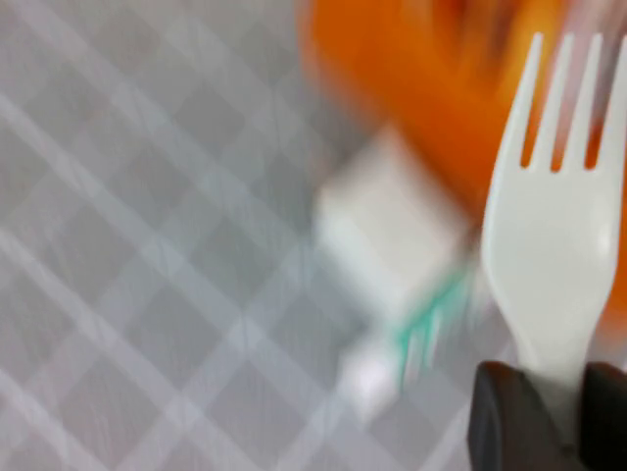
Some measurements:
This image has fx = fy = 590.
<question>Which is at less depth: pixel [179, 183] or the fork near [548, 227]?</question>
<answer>fork near [548, 227]</answer>
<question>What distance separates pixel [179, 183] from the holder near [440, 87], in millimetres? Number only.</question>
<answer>130</answer>
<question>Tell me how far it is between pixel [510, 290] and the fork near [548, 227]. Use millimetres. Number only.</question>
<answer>15</answer>
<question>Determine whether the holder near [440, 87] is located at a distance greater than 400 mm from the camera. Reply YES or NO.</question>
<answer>NO</answer>
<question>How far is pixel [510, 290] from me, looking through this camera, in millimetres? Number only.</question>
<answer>122</answer>
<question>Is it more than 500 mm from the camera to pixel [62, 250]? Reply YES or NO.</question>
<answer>NO</answer>
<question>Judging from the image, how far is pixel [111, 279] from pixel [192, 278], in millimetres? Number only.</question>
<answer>37</answer>
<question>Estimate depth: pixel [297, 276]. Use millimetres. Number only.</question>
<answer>291</answer>
